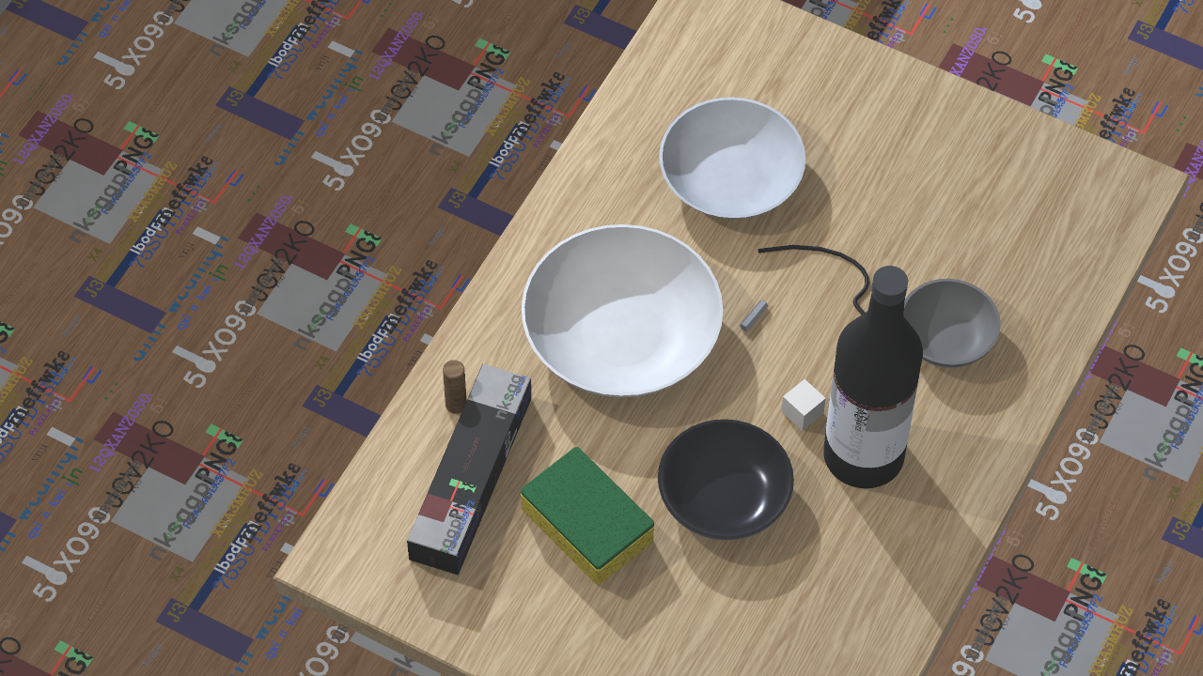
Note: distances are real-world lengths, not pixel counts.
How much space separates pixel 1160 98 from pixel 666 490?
1.50 meters

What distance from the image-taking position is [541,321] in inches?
118.28

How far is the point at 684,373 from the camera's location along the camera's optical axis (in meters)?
2.96

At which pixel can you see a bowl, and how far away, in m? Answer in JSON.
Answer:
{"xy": [726, 479], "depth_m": 2.935}

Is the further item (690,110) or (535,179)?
(535,179)

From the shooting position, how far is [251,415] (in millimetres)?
3913

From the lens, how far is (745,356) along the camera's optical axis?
3.01m

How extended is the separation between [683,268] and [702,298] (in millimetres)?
36

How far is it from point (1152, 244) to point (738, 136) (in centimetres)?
41.8

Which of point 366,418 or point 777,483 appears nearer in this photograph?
point 777,483

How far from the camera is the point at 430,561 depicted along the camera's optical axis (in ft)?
9.46

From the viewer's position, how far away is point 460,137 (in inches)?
162.65

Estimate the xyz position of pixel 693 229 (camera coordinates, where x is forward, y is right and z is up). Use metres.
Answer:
(3.083, 0.089, 0.106)

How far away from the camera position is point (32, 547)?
3.82m

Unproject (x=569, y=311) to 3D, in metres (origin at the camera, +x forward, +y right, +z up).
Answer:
(3.027, -0.031, 0.026)

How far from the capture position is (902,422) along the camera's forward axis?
284.8cm

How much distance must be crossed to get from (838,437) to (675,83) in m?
0.47

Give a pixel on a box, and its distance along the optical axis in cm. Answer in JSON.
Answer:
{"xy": [469, 469], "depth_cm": 289.9}
